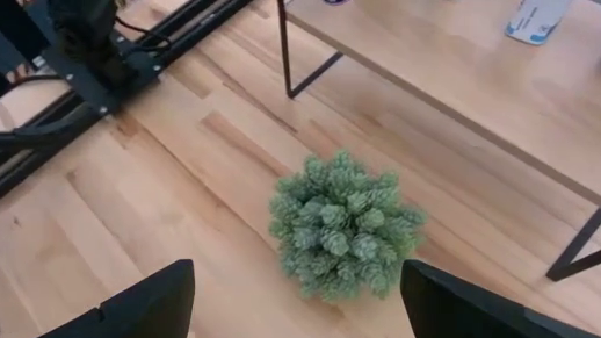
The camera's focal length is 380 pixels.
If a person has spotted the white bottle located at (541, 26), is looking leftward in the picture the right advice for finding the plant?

yes

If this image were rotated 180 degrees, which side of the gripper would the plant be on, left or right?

left

